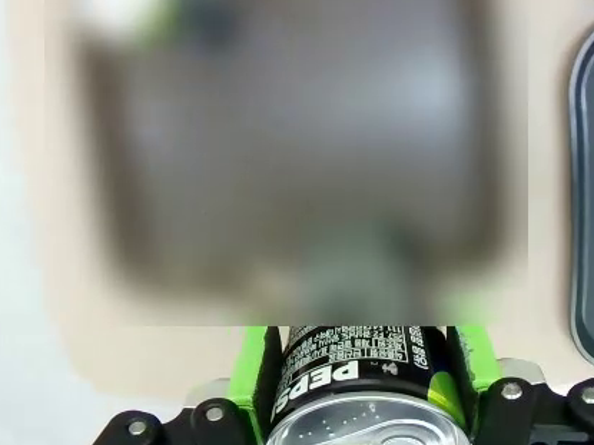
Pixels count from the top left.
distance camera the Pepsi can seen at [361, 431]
approximately 3.9 inches
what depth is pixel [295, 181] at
approximately 14.0 inches
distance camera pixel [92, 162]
approximately 15.2 inches
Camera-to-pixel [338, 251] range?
approximately 14.3 inches
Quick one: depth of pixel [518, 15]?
approximately 11.8 inches
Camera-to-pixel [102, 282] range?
approximately 16.3 inches
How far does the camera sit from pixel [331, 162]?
approximately 13.7 inches
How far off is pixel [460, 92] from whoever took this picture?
approximately 12.6 inches
